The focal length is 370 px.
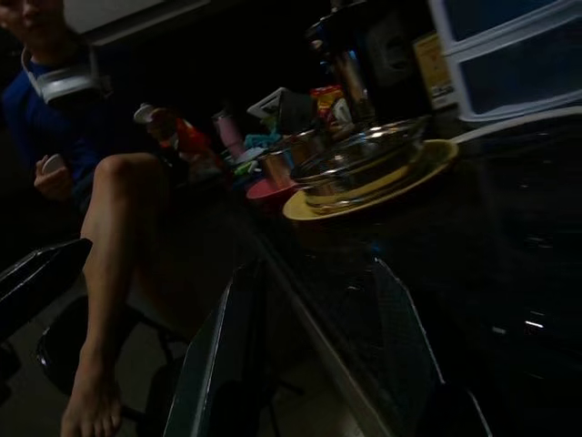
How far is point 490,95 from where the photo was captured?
490 mm

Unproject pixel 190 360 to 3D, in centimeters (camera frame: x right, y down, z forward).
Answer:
(-2.0, 3.1, 7.4)

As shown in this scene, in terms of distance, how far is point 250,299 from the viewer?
3.36 inches

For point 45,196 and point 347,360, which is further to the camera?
point 45,196

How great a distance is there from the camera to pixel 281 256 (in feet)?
1.195

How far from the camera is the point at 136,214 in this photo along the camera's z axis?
0.840 metres

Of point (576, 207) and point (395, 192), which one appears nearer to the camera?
point (576, 207)

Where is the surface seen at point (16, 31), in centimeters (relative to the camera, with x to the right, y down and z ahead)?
(-68.8, -45.1, 93.7)

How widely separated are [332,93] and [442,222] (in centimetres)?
91.3

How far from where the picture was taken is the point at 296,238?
1.287 feet

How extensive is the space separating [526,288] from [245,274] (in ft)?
0.505

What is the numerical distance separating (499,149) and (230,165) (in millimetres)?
1131

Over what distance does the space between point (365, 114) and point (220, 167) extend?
732 mm

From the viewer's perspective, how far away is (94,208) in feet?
2.650

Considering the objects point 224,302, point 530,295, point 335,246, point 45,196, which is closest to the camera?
point 224,302

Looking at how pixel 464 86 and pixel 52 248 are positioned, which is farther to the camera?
pixel 464 86

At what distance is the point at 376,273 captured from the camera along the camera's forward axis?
109 millimetres

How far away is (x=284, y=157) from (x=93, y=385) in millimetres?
554

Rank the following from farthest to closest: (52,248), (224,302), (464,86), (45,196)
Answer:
(45,196) → (464,86) → (52,248) → (224,302)

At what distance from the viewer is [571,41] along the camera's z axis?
0.408 m

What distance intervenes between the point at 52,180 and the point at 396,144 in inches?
37.35

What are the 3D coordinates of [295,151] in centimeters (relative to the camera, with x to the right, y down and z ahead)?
(1.0, -9.7, 60.9)

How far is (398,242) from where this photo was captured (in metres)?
0.284
